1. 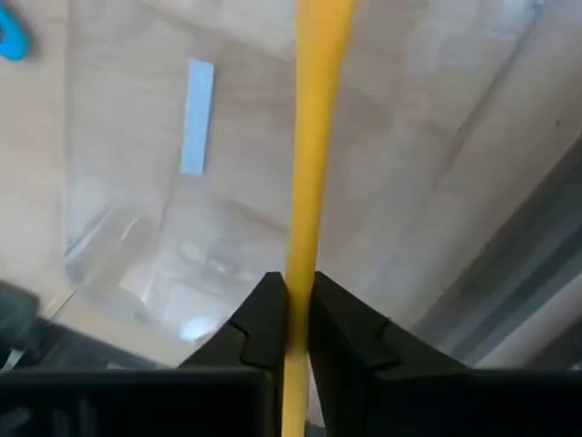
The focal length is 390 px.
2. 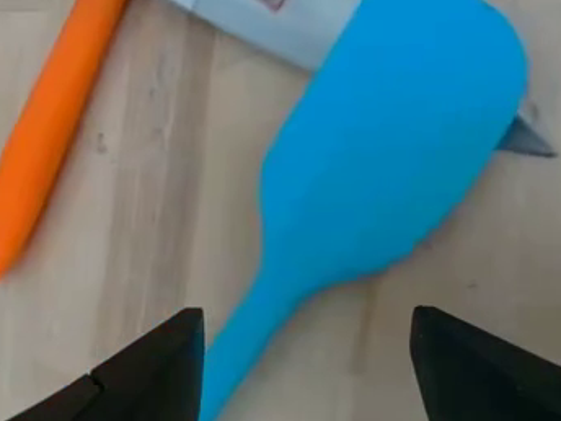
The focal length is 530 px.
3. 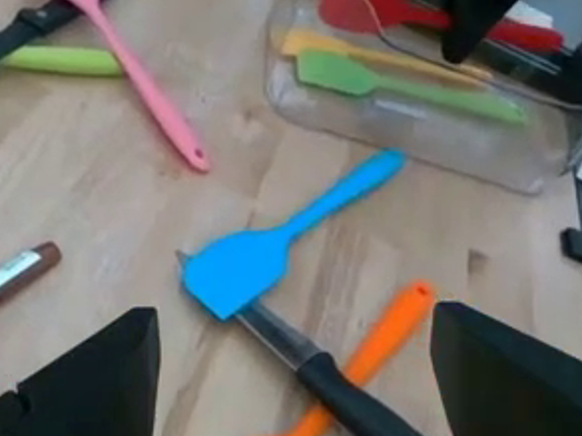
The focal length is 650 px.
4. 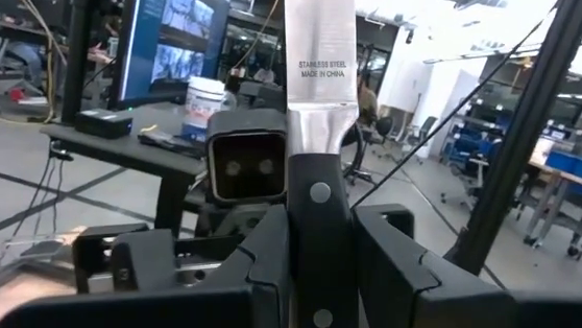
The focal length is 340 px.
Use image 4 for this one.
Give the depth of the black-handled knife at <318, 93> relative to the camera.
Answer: 4.1 inches.
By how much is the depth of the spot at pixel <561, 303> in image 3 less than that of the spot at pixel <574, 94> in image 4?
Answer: 174.4 inches.
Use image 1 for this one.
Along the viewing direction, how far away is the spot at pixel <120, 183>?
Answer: 6.6 inches.
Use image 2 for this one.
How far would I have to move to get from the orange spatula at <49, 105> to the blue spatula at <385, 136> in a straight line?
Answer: 3.3 inches.
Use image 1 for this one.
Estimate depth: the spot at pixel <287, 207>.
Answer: 6.5 inches.
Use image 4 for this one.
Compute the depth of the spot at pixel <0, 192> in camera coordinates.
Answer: 94.4 inches.
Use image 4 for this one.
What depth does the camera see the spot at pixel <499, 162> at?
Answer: 19.2 inches.
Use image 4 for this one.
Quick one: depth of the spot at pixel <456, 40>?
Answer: 203.6 inches.
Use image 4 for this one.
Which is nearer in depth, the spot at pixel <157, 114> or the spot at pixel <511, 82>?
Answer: The spot at pixel <157, 114>.
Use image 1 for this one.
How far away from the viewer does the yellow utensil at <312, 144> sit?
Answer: 3.2 inches.
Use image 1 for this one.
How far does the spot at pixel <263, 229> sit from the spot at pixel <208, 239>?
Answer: 1.1 inches.
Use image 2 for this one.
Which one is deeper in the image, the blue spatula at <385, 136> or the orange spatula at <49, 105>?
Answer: The orange spatula.
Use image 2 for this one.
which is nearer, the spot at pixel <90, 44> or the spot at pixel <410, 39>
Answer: The spot at pixel <410, 39>.
